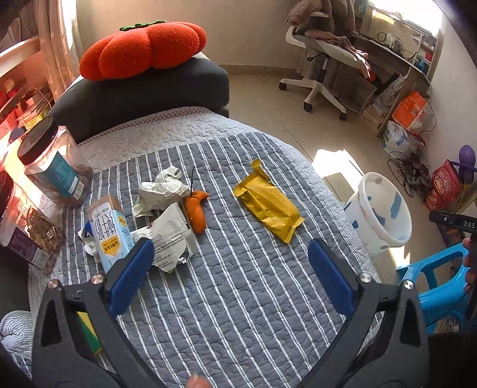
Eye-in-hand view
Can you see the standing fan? no
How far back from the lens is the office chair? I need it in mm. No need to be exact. 704
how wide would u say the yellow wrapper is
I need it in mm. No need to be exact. 59
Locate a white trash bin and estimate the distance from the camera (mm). (379, 212), 377 millimeters
